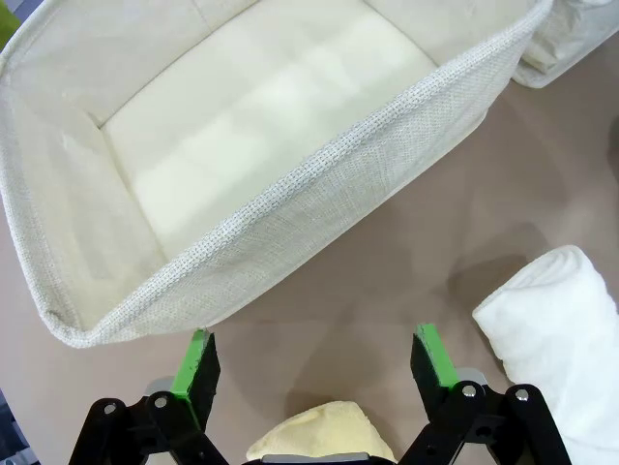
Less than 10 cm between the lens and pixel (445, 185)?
No.
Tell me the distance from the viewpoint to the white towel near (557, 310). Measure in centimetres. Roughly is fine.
Roughly 15 cm from the viewpoint.
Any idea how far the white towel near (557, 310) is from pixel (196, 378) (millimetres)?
Looks like 178 mm.
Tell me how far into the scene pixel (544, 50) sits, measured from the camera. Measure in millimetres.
Close to 187 mm.
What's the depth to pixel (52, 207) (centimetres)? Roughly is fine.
About 16 cm from the camera.
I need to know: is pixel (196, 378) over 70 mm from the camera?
Yes.
